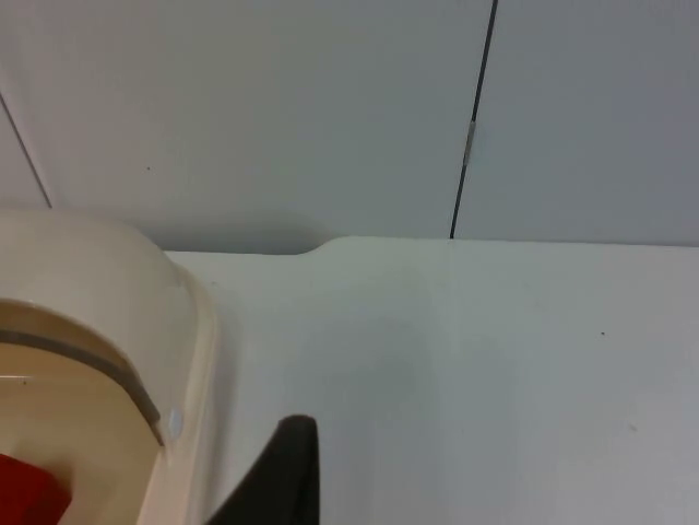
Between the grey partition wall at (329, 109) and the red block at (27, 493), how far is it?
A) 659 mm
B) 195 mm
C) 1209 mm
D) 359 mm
D
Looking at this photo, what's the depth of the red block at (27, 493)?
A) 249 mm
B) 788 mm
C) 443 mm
C
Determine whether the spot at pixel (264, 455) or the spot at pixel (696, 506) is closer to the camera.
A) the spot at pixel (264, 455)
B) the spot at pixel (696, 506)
A
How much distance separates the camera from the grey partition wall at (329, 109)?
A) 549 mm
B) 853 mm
A
